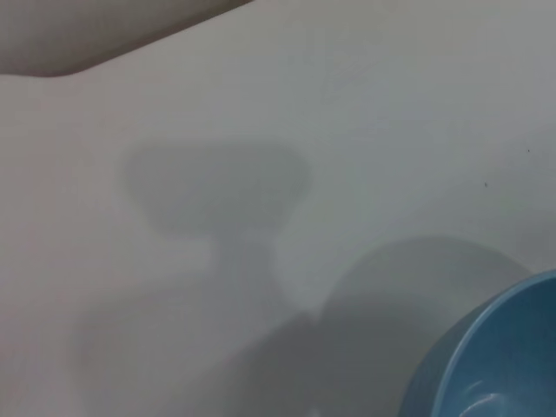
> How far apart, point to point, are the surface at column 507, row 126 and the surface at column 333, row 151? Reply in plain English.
I get 10.8 cm.
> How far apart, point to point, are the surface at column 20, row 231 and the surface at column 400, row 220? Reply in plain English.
I get 20.9 cm.
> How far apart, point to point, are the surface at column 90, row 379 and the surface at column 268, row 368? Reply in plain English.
I get 8.7 cm.
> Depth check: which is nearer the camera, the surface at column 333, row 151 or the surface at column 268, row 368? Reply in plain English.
The surface at column 268, row 368, I think.
